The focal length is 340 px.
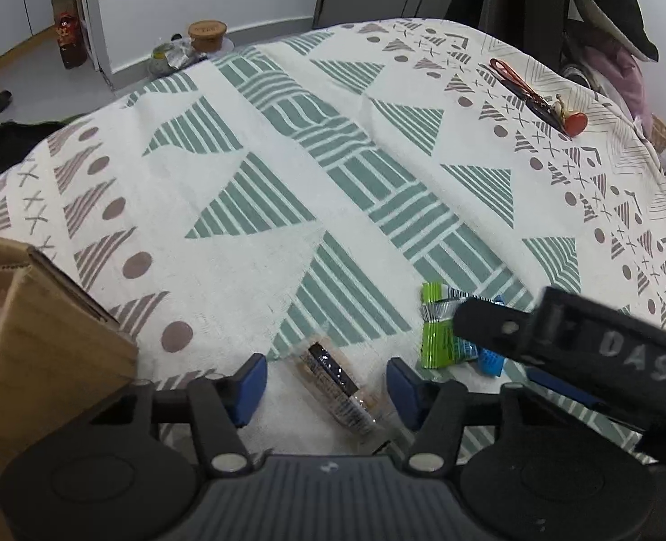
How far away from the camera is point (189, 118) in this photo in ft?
0.732

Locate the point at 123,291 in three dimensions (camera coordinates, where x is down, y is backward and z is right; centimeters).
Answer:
(1.0, -15.2, -11.0)

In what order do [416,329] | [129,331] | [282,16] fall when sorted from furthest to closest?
[282,16], [416,329], [129,331]

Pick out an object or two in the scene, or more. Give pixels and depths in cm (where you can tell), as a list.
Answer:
- blue packet [490,360]
- green packet [435,333]: 17.3 cm
- clear-wrapped brown snack bar [338,392]
- patterned tablecloth [286,164]: 21.5 cm
- cardboard box [29,344]

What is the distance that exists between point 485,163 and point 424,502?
0.265 m

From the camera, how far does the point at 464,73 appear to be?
32.3 cm

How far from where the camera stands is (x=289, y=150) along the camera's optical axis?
22.1cm

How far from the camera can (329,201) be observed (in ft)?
0.675

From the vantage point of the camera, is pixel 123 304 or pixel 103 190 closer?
pixel 123 304

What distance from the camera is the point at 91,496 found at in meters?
0.038

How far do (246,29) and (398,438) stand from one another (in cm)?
143.4

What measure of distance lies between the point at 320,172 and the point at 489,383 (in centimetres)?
16.6

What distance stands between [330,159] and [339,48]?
0.585 ft

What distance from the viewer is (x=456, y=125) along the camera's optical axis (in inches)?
10.53

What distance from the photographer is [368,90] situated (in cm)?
26.9

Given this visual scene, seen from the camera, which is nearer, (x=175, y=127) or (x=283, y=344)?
(x=283, y=344)

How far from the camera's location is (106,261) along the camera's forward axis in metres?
0.158

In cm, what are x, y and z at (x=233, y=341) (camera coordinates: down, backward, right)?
(3.4, -15.4, -4.8)
